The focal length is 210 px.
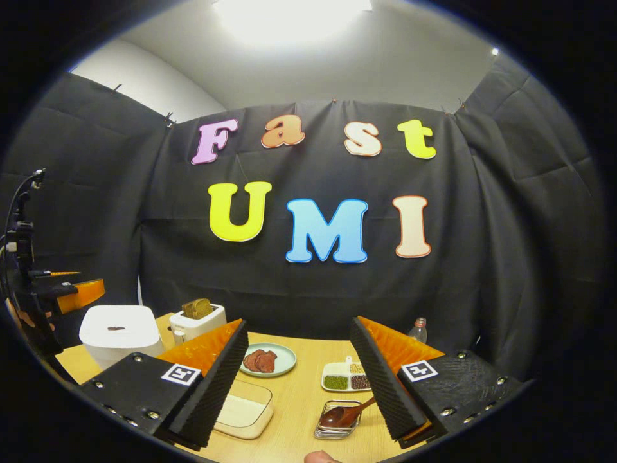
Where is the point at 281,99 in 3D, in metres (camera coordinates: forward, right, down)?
(2.092, -0.317, -1.901)

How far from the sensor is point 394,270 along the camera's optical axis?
812 millimetres

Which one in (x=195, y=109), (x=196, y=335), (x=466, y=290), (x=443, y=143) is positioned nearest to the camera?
(x=196, y=335)

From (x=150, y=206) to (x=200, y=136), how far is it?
581 mm

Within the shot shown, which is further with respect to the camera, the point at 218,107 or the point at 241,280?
the point at 218,107

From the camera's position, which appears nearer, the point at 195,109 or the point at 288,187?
the point at 288,187

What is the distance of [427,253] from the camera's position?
0.790 meters

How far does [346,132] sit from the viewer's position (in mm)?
960

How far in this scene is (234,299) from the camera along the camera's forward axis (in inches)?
35.42

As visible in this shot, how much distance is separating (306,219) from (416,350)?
2.746ft

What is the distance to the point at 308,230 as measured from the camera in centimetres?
89.8

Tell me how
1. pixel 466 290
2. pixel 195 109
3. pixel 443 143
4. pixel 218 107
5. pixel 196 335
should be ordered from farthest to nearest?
pixel 218 107 → pixel 195 109 → pixel 443 143 → pixel 466 290 → pixel 196 335

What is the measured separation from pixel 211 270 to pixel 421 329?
928 millimetres

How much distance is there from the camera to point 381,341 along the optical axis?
0.104 m

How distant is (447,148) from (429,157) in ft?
0.523

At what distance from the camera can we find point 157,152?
1036 millimetres

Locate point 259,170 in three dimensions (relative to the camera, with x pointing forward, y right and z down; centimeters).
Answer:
(97.1, -23.9, -34.6)

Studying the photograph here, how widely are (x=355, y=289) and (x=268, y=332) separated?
473mm

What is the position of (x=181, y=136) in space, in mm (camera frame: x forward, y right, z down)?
(1044, -833, -726)

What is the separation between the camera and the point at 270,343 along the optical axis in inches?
24.87

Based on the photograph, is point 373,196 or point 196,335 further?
point 373,196

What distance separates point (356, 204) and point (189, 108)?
87.47 inches

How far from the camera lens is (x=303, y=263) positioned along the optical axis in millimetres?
883
